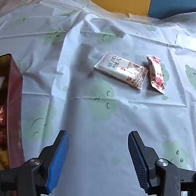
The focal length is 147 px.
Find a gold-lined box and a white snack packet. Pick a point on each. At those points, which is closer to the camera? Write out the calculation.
Gold-lined box: pixel (16, 95), depth ≈ 19.7 cm
White snack packet: pixel (121, 70), depth ≈ 24.5 cm
Depths: 19.7 < 24.5
Closer to the camera: gold-lined box
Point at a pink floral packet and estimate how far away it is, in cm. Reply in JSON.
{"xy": [155, 74], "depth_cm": 24.6}
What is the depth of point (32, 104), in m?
0.217
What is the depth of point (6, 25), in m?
0.346
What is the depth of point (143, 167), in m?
0.071
